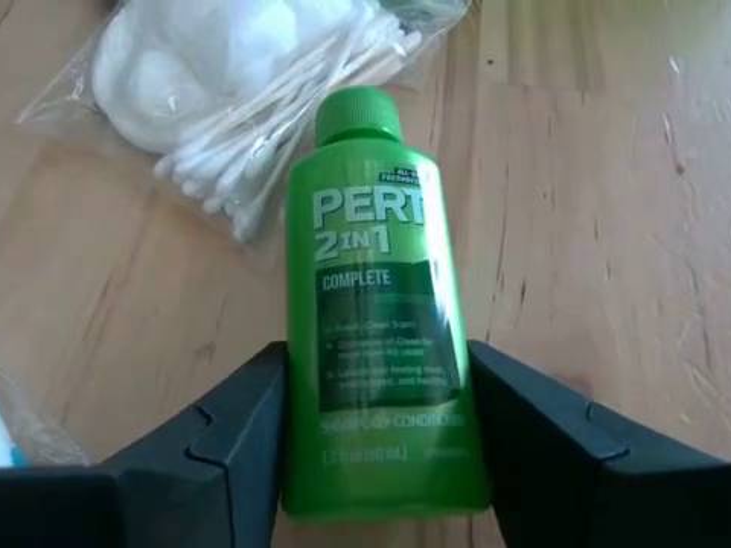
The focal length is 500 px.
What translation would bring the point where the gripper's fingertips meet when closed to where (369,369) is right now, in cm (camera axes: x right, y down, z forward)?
(-0.3, -0.1, -2.2)

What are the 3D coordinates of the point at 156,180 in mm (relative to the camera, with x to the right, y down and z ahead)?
(-61, -27, 138)

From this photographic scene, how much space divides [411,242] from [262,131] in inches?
2.22

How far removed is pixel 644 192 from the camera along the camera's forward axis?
138 mm

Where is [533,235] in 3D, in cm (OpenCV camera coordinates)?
(4.4, -1.0, 13.1)

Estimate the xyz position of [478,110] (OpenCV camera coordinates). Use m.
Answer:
(0.034, -0.050, 0.152)

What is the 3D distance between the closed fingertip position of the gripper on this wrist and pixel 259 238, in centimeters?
4.7

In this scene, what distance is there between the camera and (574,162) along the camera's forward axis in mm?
143

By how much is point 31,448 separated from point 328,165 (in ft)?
0.298

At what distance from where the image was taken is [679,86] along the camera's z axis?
15.7 centimetres

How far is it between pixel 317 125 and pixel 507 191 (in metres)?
0.055

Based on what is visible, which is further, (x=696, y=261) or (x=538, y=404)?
(x=696, y=261)

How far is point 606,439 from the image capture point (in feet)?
0.214

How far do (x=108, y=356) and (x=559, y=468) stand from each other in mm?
99

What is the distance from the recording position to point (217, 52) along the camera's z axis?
0.418 feet

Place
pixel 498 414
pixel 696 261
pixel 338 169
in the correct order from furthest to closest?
pixel 696 261
pixel 338 169
pixel 498 414

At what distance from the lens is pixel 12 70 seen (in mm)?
160

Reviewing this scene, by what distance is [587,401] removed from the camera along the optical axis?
0.252ft

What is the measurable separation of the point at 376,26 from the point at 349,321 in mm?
96

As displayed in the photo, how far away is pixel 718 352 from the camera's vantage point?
0.384ft

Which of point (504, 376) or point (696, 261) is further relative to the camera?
point (696, 261)

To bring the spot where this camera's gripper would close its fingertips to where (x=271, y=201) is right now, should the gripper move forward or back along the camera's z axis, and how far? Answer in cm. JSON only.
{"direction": "forward", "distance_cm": 2.3}

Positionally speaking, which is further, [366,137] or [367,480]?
[366,137]

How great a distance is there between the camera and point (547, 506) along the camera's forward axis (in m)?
0.071

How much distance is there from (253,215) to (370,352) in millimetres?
59

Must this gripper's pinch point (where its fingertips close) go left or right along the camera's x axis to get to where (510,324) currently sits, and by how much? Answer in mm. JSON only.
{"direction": "right", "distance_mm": 31}

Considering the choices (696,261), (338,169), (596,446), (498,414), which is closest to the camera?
(596,446)
